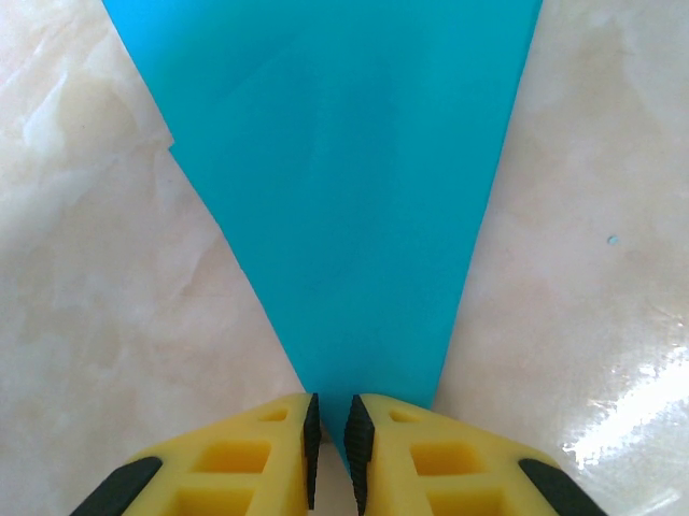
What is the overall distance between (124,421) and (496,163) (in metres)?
0.102

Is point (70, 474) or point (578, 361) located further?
point (70, 474)

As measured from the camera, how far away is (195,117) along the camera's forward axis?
95mm

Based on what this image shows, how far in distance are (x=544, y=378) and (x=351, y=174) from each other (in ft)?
0.177

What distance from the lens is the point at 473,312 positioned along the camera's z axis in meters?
0.082

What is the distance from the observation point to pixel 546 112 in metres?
0.079

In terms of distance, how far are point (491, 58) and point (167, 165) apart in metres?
0.073

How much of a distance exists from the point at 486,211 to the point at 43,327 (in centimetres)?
11.0

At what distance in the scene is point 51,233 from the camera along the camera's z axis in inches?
4.19

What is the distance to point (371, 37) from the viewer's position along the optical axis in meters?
0.085

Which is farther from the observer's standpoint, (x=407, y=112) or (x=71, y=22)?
(x=71, y=22)

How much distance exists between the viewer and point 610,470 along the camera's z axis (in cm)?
7.6

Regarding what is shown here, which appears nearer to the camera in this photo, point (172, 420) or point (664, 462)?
point (664, 462)

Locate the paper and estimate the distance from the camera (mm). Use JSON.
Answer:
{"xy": [345, 161], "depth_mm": 86}

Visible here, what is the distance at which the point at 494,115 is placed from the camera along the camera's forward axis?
0.266 ft

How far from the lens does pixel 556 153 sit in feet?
0.258

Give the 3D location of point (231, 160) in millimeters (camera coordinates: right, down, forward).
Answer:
(-23, -22, 92)

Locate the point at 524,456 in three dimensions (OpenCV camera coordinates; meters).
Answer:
(0.029, 0.030, 0.065)
